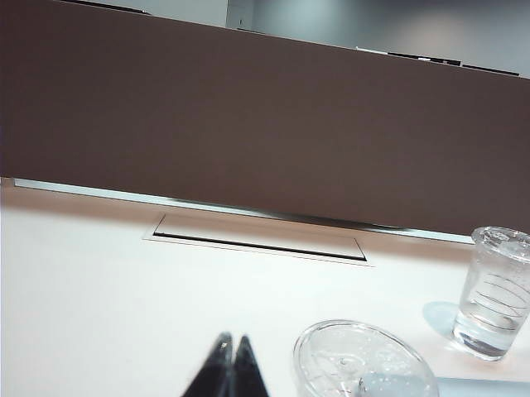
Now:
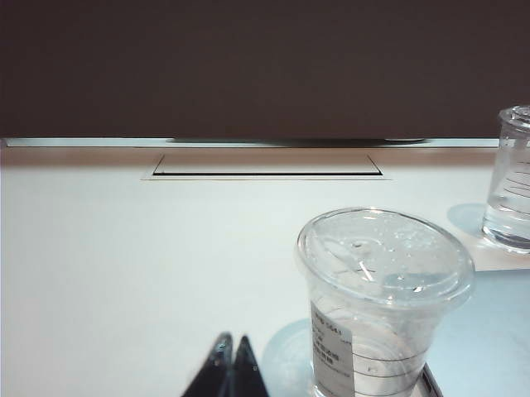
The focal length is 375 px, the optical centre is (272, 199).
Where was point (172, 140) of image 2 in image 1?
[174, 199]
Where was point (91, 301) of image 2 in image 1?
[86, 366]
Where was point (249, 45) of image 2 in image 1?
[259, 128]
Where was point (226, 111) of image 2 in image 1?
[229, 181]
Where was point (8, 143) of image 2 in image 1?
[16, 183]
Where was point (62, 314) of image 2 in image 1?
[58, 377]
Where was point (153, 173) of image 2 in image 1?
[154, 233]
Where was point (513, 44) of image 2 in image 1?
[492, 158]
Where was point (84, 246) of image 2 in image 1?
[82, 305]
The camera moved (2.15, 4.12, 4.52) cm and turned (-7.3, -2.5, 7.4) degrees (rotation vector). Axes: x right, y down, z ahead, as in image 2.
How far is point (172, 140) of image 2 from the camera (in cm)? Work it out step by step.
In image 1: (174, 199)
Lens distortion: small
With the camera's turn undone = (174, 199) rotated by (7.3, 2.5, -7.4) degrees = (188, 163)
Shift in y = 163 − 140 = 23 px
Pixels from centre = 163 − 199 = -36 px
Depth = (focal length × move down − pixels from centre × move ahead) / shift = (375 × 4.12 − (-36) × 4.52) / 23 = (1545 − (-162.72)) / 23 = 1707.72 / 23 = 74.2 cm
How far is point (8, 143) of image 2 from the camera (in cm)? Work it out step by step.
In image 1: (16, 183)
Lens distortion: small
With the camera's turn undone = (16, 183) rotated by (7.3, 2.5, -7.4) degrees = (34, 168)
Shift in x = 34 − 8 = 26 px
Pixels from centre = 34 − 272 = -238 px
Depth = (focal length × move right − pixels from centre × move ahead) / shift = (375 × 2.15 − (-238) × 4.52) / 26 = (806.25 − (-1075.76)) / 26 = 1882.01 / 26 = 72.4 cm
